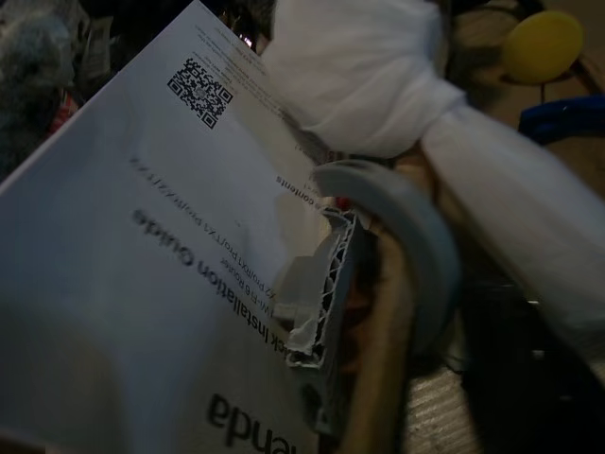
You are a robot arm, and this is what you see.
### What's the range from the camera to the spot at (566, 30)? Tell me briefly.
0.175 m or so.

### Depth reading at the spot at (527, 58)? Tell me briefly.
0.183 m or so.

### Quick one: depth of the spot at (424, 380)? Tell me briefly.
Depth: 0.122 m.

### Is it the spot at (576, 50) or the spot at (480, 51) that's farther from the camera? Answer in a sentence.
The spot at (480, 51) is further.

